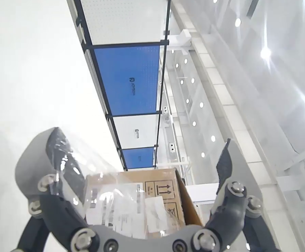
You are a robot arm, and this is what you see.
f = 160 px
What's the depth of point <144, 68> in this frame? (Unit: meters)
approx. 2.576 m

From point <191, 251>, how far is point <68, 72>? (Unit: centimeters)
approx. 27.0 cm

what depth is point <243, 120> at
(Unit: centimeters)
approx. 566.4 cm

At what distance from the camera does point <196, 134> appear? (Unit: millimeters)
approx. 6823 mm

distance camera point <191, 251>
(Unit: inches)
approx. 2.1 in

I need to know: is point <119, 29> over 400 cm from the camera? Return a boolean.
false

